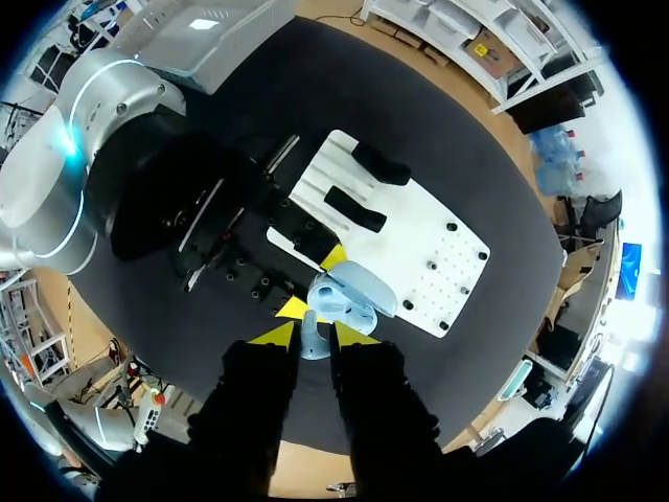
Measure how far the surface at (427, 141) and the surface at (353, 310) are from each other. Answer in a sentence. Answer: My estimate is 25.6 cm.
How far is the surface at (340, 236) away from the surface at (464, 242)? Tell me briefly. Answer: Approximately 18.4 cm.
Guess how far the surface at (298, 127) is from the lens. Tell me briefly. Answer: Looks like 24.6 cm.
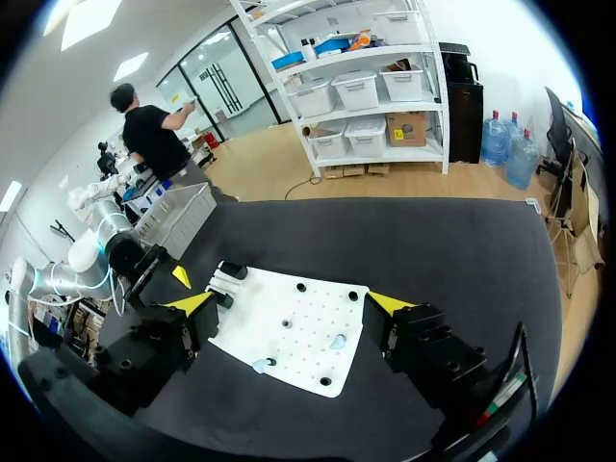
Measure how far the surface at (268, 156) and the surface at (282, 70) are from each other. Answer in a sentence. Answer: My estimate is 148.7 cm.
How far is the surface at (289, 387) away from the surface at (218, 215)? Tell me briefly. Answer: Approximately 47.6 cm.
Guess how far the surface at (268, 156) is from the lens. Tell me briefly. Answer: Looks like 259.0 cm.
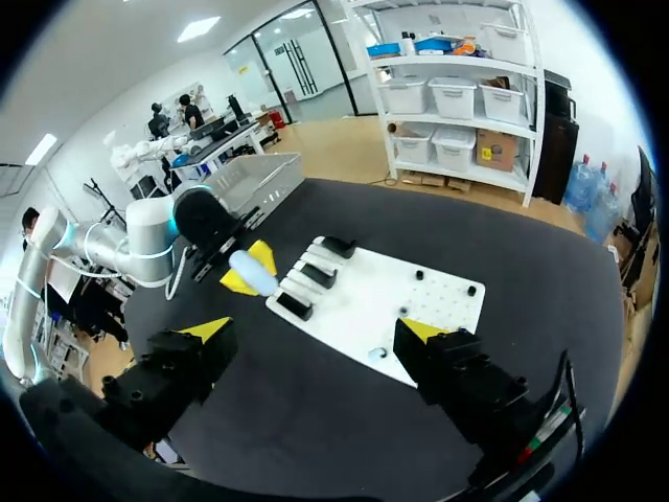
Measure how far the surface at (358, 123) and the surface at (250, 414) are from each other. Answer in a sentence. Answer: My estimate is 343.1 cm.
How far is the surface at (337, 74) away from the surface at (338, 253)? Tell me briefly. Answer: Approximately 371.2 cm.
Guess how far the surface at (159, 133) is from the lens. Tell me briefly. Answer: Looks like 227.3 cm.
